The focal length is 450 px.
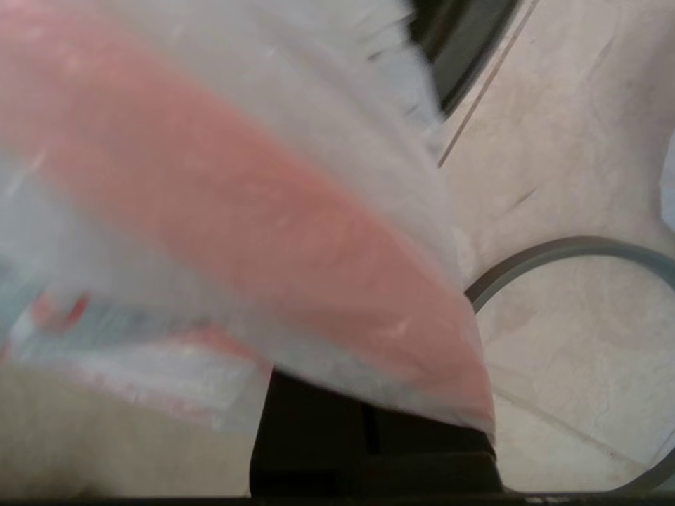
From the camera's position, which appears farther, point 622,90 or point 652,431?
point 652,431

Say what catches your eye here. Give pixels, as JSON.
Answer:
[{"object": "new bag", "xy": [202, 175]}]

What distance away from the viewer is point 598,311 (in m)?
0.397

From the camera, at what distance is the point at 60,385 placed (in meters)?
0.385

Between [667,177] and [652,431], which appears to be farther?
[652,431]

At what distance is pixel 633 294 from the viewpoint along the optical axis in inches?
15.53

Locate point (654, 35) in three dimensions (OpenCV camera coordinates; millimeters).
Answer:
(238, -164, 356)

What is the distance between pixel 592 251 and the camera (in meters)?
0.382

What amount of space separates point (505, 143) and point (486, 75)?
0.054m

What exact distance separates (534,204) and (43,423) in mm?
471

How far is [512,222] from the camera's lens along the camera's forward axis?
0.379 m

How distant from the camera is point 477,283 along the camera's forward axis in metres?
0.386

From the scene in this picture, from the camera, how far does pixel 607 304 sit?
39.6 centimetres

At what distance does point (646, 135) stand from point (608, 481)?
30.9cm

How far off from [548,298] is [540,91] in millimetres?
168

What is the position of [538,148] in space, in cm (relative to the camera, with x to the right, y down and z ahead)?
(15.8, -8.3, 36.8)

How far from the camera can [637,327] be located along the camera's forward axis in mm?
400

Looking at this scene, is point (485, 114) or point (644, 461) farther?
point (644, 461)
